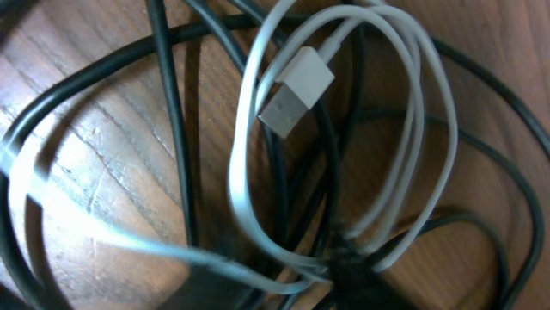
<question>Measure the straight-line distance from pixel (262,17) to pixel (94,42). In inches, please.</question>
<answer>2.2</answer>
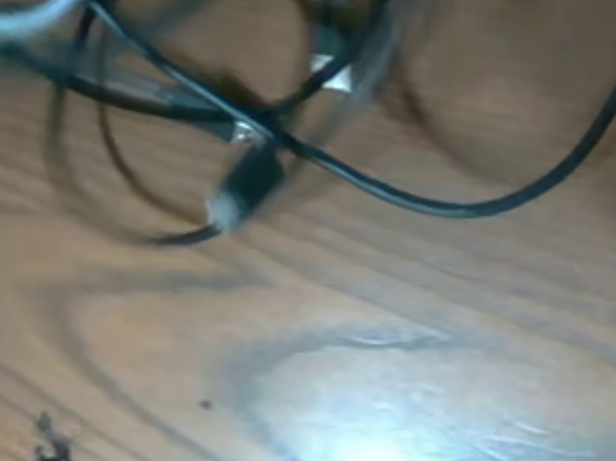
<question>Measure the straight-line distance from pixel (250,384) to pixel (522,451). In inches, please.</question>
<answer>4.2</answer>
